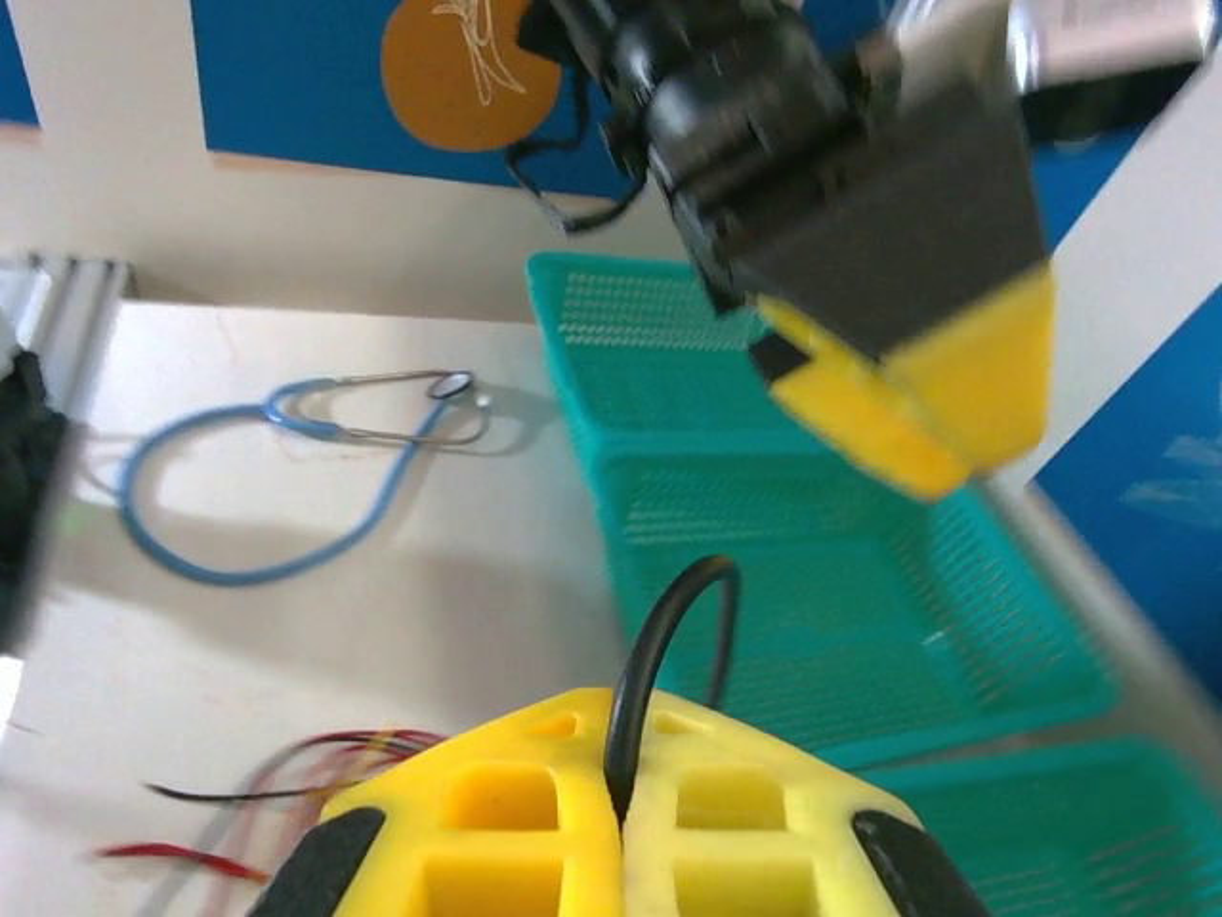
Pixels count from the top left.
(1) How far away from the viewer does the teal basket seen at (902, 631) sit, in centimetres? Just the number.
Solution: 65.0
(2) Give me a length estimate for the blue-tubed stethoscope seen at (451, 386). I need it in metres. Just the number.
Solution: 0.302
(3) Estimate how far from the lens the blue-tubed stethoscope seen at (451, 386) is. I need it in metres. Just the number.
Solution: 0.711
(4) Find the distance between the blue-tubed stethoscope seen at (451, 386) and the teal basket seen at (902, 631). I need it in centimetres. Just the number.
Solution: 46.3
